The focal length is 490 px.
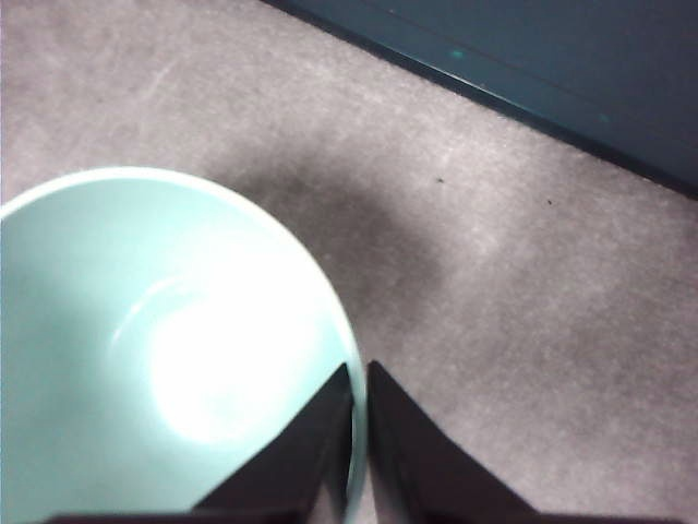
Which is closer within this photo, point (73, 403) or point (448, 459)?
point (448, 459)

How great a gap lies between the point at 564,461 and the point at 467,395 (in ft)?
0.108

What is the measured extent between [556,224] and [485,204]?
0.87 inches

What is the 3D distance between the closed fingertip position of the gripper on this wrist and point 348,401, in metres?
0.022

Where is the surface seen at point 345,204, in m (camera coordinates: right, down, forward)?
(-0.004, -0.019, 0.165)

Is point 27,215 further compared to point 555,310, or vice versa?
point 555,310

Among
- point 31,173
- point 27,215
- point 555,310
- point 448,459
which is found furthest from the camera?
point 31,173

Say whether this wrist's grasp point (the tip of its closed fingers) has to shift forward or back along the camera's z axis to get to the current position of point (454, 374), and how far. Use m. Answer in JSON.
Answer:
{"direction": "forward", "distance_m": 0.030}

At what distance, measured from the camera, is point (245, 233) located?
5.40 inches

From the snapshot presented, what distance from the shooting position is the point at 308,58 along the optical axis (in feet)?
0.563

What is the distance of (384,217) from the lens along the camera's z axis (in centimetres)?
16.2

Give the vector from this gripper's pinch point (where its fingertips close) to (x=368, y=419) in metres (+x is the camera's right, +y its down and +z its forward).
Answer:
(0.001, 0.005, -0.015)

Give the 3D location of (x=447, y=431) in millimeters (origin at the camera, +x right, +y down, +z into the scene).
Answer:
(28, 53, 152)

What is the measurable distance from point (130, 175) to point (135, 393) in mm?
82

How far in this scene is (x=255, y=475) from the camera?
0.075 m

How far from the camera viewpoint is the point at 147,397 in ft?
0.550

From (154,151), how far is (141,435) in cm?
9.9

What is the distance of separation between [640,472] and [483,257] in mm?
76

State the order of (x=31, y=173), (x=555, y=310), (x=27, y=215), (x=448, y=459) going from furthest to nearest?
(x=31, y=173) > (x=555, y=310) > (x=27, y=215) > (x=448, y=459)

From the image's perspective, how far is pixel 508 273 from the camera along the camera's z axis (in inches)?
6.03

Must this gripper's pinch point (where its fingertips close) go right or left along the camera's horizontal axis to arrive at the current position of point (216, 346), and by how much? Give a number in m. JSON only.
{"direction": "left", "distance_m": 0.049}

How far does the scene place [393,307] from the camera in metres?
0.159

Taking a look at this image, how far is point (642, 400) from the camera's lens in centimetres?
14.3

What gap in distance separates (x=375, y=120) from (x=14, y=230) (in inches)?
4.29

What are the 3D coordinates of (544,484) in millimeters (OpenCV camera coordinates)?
(55, 66, 146)

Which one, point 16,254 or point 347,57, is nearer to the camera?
point 16,254

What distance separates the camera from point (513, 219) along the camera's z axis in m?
0.154
